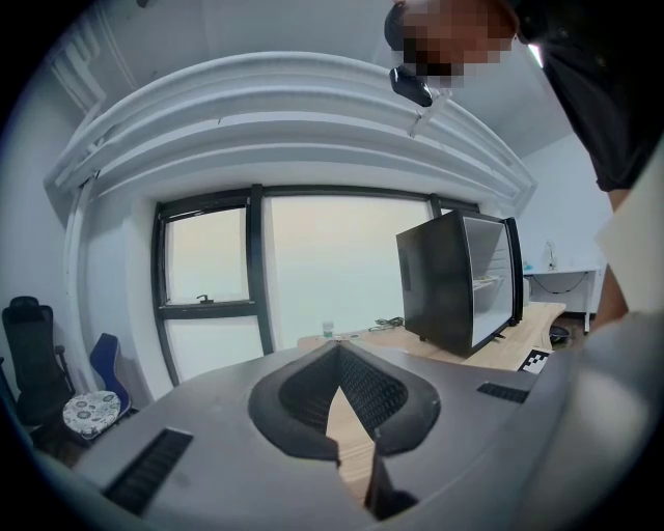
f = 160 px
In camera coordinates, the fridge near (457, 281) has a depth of 16.3 inches.
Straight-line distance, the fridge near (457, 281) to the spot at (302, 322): 38.8 inches.
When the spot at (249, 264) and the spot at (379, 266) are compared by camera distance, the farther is the spot at (379, 266).
